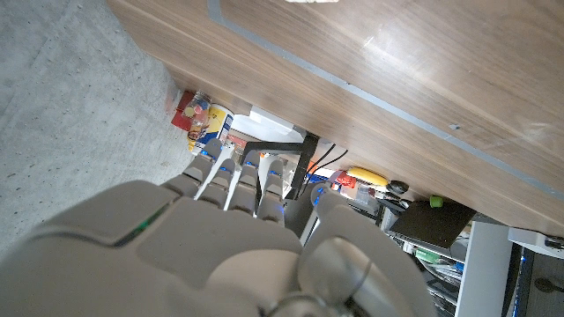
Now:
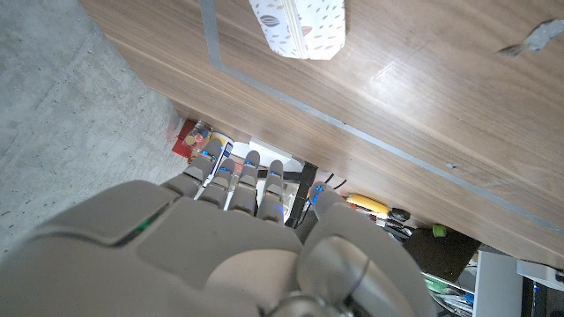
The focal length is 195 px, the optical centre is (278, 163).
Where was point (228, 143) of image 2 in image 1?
[228, 116]
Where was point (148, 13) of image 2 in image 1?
out of view
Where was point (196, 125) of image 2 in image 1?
[195, 96]
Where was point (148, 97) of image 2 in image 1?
[144, 63]
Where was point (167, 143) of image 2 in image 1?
[166, 115]
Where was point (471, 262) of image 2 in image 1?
[464, 234]
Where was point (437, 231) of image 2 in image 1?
[434, 202]
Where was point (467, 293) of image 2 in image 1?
[457, 262]
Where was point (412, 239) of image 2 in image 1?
[408, 212]
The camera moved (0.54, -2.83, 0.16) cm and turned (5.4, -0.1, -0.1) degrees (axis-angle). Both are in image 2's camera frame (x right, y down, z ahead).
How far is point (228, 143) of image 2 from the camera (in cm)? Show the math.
Match in image 1: (228, 116)
Lens distortion: small
Corrected for the turn = (228, 116) rotated by (-5.4, 0.1, 0.1) degrees = (229, 135)
Parallax in y = 135 - 143 = -8 px, too small to triangulate
Depth by eye ≈ 81.3 cm
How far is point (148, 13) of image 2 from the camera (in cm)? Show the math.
Match in image 1: out of view, so can't triangulate
Depth by eye ≈ 26.8 cm
